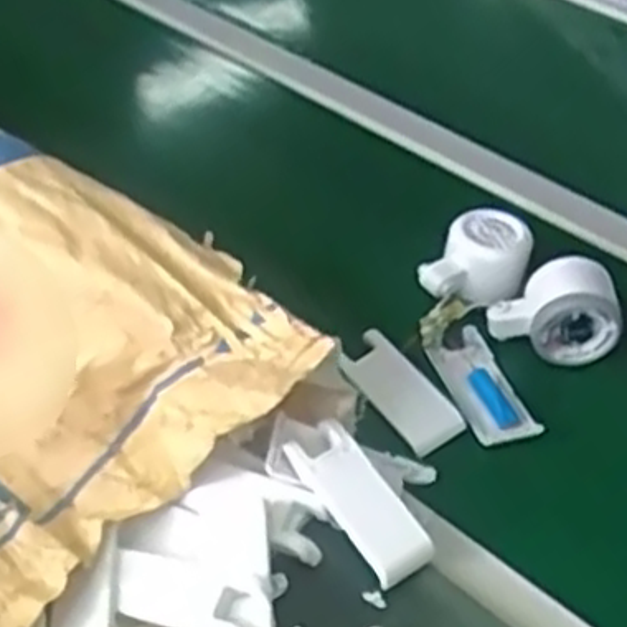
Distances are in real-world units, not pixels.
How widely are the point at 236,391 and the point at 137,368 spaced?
0.064m

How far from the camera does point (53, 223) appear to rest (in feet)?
1.966

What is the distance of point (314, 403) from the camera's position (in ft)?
2.061

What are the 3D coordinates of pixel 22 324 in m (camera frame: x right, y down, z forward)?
(-0.173, 0.006, 0.605)

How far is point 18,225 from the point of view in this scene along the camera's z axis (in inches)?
23.41

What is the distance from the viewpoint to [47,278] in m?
0.600

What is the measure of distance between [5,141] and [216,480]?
24.6cm

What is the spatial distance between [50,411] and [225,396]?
0.108 metres

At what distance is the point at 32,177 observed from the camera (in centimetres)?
61.9

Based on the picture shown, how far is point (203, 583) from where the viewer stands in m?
0.539

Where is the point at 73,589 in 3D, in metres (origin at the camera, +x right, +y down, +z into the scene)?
(-0.128, 0.148, 0.534)

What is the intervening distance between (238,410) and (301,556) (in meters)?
0.092

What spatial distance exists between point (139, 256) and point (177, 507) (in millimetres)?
147

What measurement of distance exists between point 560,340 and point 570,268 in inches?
2.09

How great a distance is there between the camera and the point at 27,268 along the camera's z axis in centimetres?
60.1

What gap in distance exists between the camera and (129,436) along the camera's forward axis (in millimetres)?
616

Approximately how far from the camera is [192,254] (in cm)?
62.0

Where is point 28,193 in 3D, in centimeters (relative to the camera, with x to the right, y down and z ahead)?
(-16.5, -6.9, 60.2)
